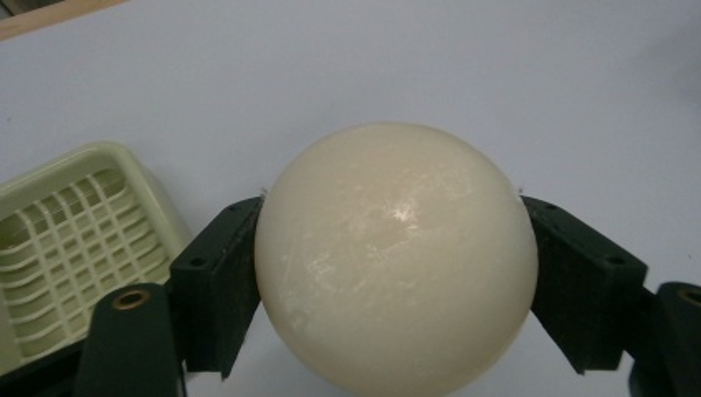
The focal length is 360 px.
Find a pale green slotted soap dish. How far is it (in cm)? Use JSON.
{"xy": [96, 235], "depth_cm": 17.8}
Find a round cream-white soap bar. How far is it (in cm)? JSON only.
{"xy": [397, 255], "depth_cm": 7.1}
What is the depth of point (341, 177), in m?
0.08
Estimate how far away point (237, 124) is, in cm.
23.3
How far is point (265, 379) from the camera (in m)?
0.16
